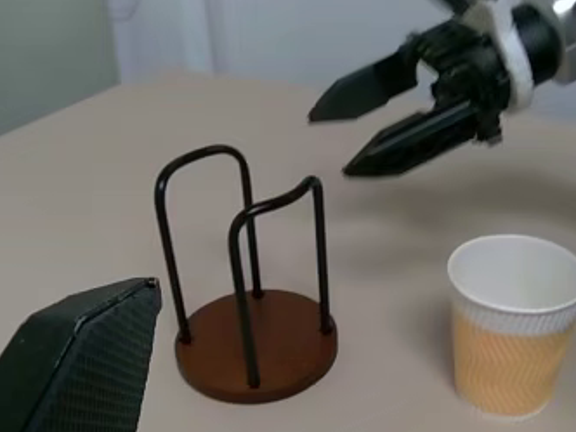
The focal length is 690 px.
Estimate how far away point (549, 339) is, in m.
0.337
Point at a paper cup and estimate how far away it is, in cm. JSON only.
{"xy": [517, 285], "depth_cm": 37.4}
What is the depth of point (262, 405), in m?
0.386
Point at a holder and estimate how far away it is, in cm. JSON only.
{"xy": [259, 346], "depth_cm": 41.0}
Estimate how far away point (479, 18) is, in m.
0.365
